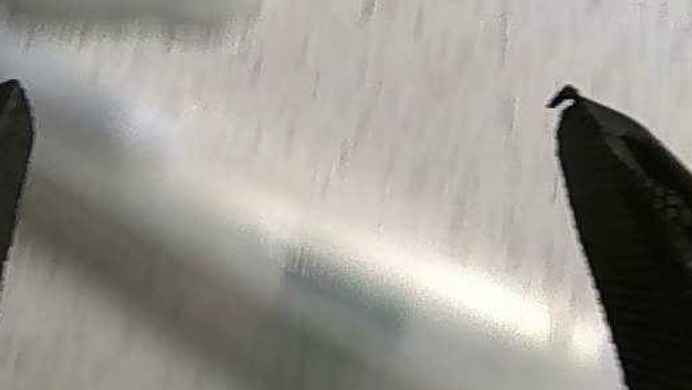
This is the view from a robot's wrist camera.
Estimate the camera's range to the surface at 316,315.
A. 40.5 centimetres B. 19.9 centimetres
B
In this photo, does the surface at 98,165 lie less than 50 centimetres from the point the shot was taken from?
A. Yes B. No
A
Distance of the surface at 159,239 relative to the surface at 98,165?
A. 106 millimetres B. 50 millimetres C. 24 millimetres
C
